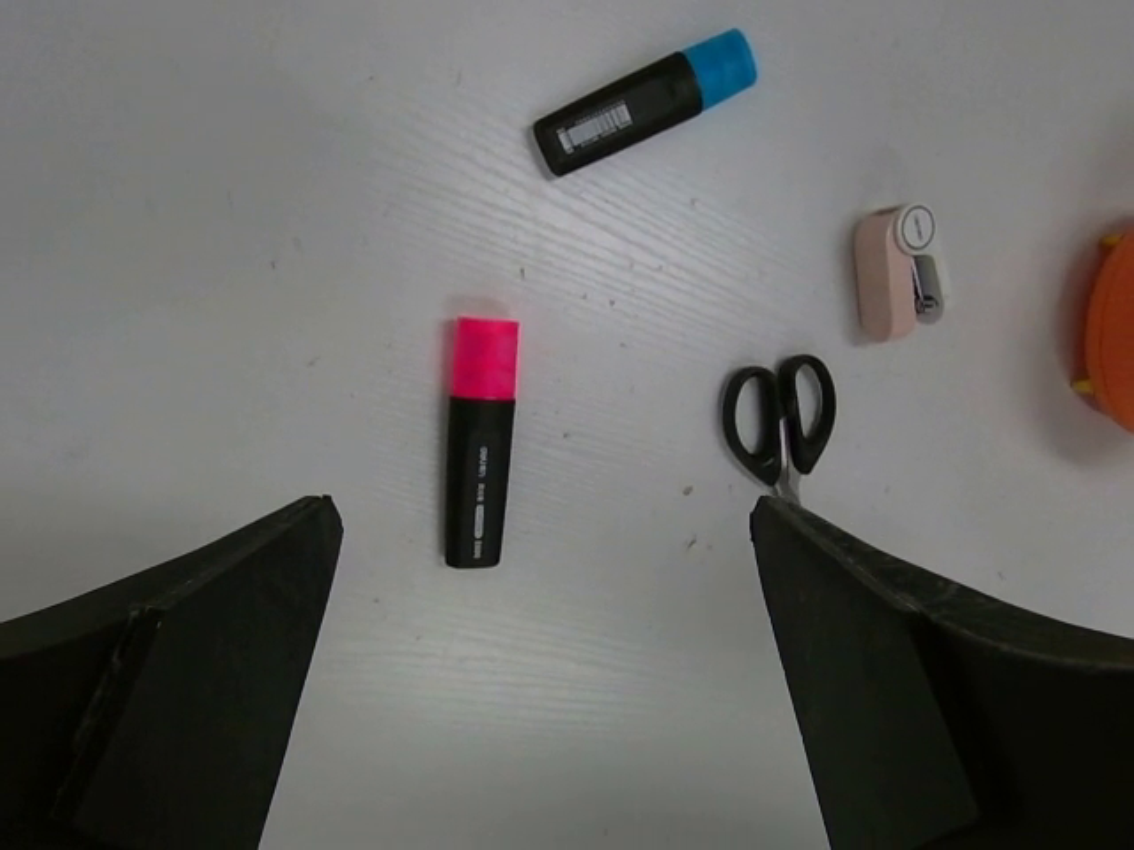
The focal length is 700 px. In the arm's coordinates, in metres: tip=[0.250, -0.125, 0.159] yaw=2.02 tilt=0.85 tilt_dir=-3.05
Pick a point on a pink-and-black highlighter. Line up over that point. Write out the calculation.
Pink-and-black highlighter: at (481, 443)
Going straight down, the gripper lands at: (425, 440)
Gap right in the picture ≈ 0.020 m
Gap up in the picture ≈ -0.001 m
Picture right, in the arm's axes = (cos(yaw), sin(yaw)) = (cos(2.02), sin(2.02)) = (-0.434, 0.901)
Picture up, in the arm's axes = (-sin(yaw), cos(yaw)) = (-0.901, -0.434)
Move = gap right · picture right + gap up · picture up = 0.020 · (-0.434, 0.901) + (-0.001) · (-0.901, -0.434) = (-0.008, 0.018) m
New position = tip + move = (0.250, -0.125) + (-0.008, 0.018) = (0.242, -0.107) m
Distance to move = √((-0.008)² + 0.018²) = 0.01970 m
Lined up before the move (within 0.02 m)? 0.01970 < 0.02, so yes
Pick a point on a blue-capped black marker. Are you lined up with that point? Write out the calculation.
Blue-capped black marker: at (644, 105)
Going straight down, the gripper lands at: (425, 440)
Gap right in the picture ≈ 0.091 m
Gap up in the picture ≈ 0.138 m
Picture right, in the arm's axes = (cos(yaw), sin(yaw)) = (cos(2.02), sin(2.02)) = (-0.434, 0.901)
Picture up, in the arm's axes = (-sin(yaw), cos(yaw)) = (-0.901, -0.434)
Move = gap right · picture right + gap up · picture up = 0.091 · (-0.434, 0.901) + 0.138 · (-0.901, -0.434) = (-0.164, 0.022) m
New position = tip + move = (0.250, -0.125) + (-0.164, 0.022) = (0.086, -0.103) m
Distance to move = √((-0.164)² + 0.022²) = 0.165 m
Lined up (within 0.02 m)? 0.165 ≥ 0.02, so no
